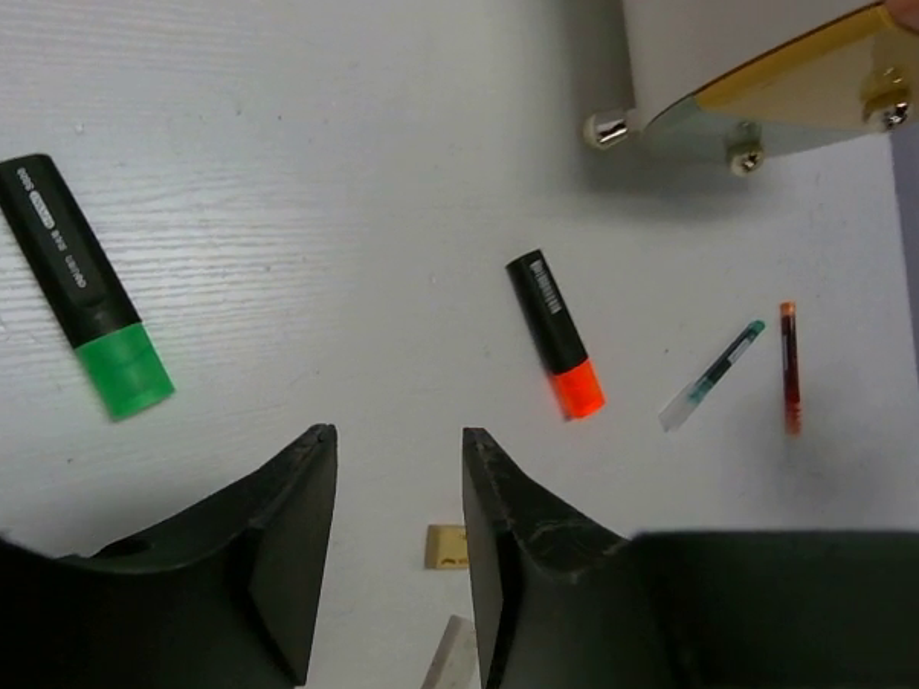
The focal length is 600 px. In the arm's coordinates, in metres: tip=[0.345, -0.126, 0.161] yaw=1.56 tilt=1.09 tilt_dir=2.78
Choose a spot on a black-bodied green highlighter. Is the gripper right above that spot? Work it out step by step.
Black-bodied green highlighter: at (78, 287)
Spot straight below the gripper: (235, 435)
Offset right in the image ≈ -0.067 m
Offset up in the image ≈ 0.057 m
Image right, in the arm's axes = (cos(yaw), sin(yaw)) = (cos(1.56), sin(1.56)) = (0.011, 1.000)
Image up, in the arm's axes = (-sin(yaw), cos(yaw)) = (-1.000, 0.011)
Move = offset right · image right + offset up · image up = -0.067 · (0.011, 1.000) + 0.057 · (-1.000, 0.011) = (-0.058, -0.066) m
Target = tip + move = (0.345, -0.126) + (-0.058, -0.066) = (0.287, -0.192) m
Length of the move = √((-0.058)² + (-0.066)²) = 0.088 m
Lined up (within 0.02 m)? 0.088 ≥ 0.02, so no
